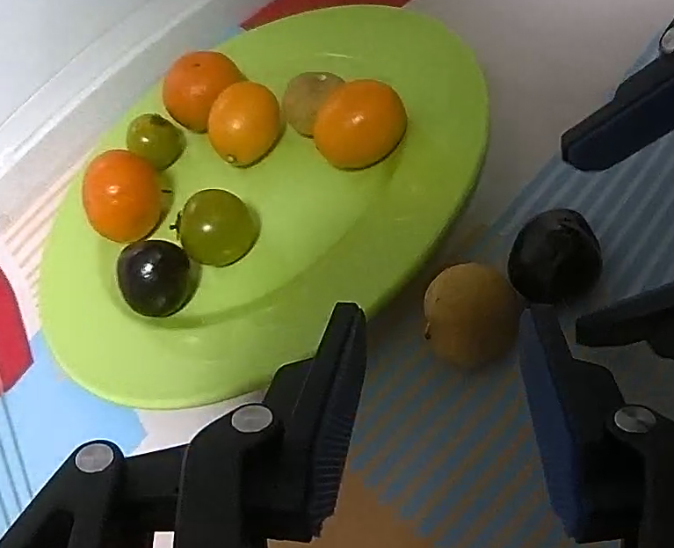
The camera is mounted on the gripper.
Prompt: Depth reading at the spot at 480,351, in centimetres?
Response: 13.5 centimeters

Prompt: Depth reading at the spot at 327,160, in centimetres?
Response: 19.6 centimeters

Prompt: Depth reading at the spot at 317,75, in centimetres?
Response: 21.2 centimeters

Prompt: Depth reading at the spot at 452,84, in centimetres?
Response: 19.2 centimeters

Prompt: Depth reading at the spot at 13,269, in centimetres?
Response: 26.8 centimeters

Prompt: Depth reading at the spot at 264,150, in centimetres?
Response: 22.5 centimeters

Prompt: How far from the camera would you say the spot at 584,112 is, in centimetres?
Response: 18.0 centimeters

